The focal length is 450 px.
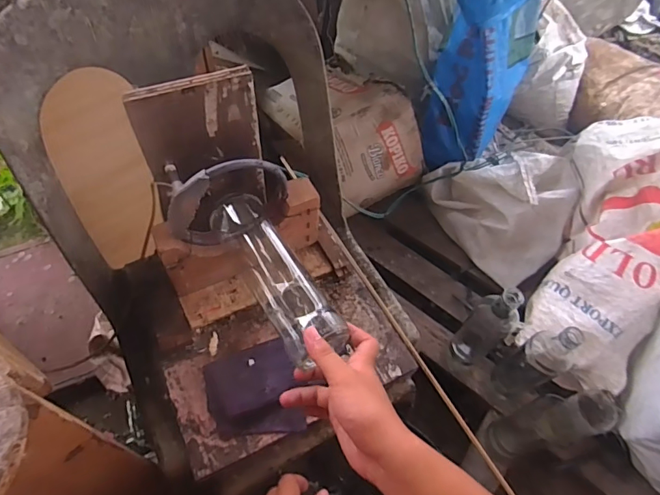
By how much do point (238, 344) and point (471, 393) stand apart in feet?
1.772

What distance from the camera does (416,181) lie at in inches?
43.77

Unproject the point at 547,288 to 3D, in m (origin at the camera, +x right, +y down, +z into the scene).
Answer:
(0.415, 0.077, 0.862)

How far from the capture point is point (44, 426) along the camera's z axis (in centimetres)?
33.9

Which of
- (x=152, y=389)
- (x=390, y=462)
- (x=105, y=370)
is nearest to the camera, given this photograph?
(x=390, y=462)

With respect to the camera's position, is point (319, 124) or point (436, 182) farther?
point (436, 182)

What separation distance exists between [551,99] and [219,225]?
124.1 cm

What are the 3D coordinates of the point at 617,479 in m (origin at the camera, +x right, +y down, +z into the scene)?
(0.521, 0.420, 0.822)

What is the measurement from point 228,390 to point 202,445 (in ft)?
0.218

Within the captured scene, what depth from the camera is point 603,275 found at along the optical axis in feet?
2.701

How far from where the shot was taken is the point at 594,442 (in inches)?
34.37

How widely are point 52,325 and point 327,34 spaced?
1016 mm

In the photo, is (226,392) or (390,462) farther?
(226,392)

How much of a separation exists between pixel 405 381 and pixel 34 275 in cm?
101.8

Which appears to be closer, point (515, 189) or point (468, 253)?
point (515, 189)

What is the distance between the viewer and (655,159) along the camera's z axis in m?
0.903

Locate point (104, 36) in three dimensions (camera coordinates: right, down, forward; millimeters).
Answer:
(-255, -238, 510)

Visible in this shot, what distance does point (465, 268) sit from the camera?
3.459 ft

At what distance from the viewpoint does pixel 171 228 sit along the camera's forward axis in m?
0.540

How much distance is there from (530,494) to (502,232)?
0.542 metres

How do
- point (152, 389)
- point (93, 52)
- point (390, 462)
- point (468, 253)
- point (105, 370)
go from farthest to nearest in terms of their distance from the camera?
point (468, 253) > point (105, 370) > point (152, 389) > point (93, 52) > point (390, 462)

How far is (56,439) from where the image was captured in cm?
36.4

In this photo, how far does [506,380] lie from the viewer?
2.875ft
